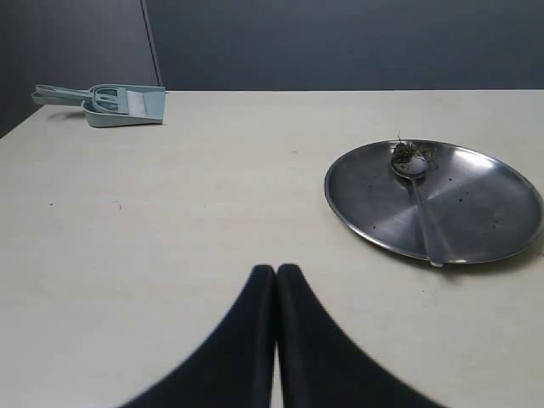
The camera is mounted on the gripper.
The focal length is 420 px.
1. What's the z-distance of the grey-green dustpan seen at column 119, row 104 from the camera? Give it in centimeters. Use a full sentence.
The grey-green dustpan seen at column 119, row 104 sits 61.9 centimeters from the camera.
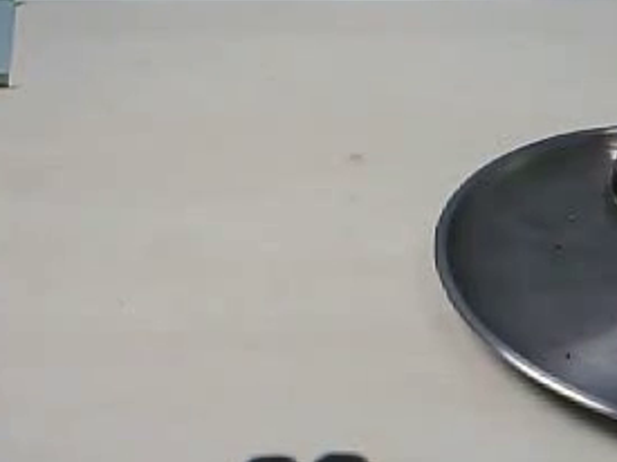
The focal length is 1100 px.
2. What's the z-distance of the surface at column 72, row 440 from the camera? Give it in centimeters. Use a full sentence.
The surface at column 72, row 440 sits 36.9 centimeters from the camera.
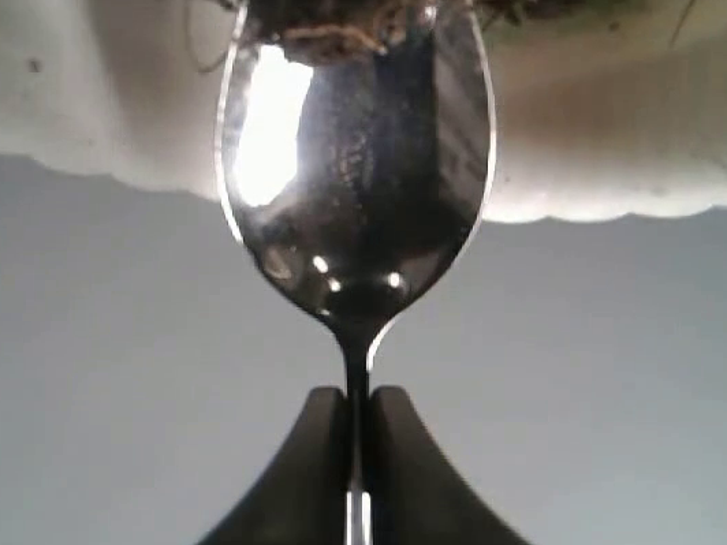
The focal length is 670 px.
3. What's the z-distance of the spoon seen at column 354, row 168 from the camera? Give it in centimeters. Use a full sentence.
The spoon seen at column 354, row 168 sits 10.6 centimeters from the camera.
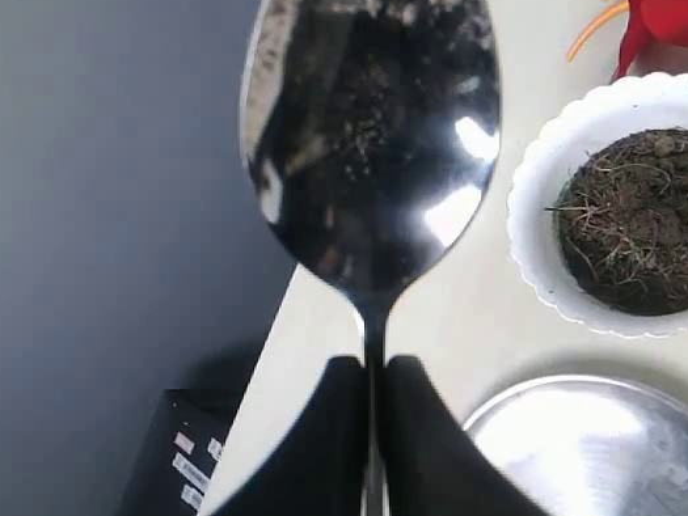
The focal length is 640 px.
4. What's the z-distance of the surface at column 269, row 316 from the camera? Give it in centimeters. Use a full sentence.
The surface at column 269, row 316 sits 99.6 centimeters from the camera.
